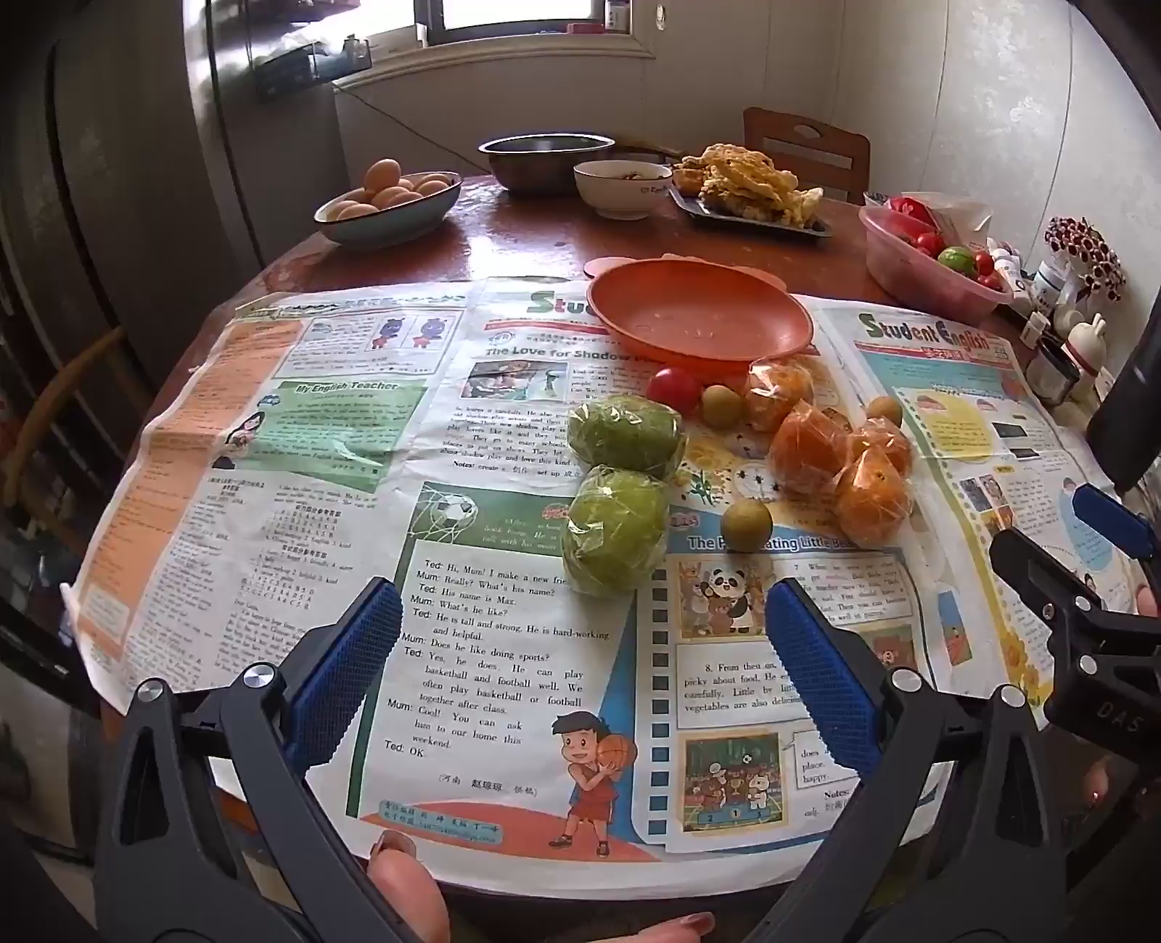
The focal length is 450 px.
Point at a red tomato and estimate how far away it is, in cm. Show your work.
Position in the image: (673, 388)
Opposite edges: (651, 377), (700, 401)
Apparent size = √((700 − 651)² + (401 − 377)²) = 55 px
Real size ≈ 2.9 cm
Depth = focal length × real size / apparent size = 450 × 2.9 / 55 = 23.7 cm
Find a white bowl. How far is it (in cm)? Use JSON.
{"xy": [622, 185], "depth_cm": 39.7}
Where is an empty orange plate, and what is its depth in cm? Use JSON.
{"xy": [701, 320], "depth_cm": 30.1}
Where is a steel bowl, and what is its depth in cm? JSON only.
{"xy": [545, 157], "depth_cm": 44.8}
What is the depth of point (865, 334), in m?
0.307
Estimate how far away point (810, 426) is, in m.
0.187
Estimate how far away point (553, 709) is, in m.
0.144
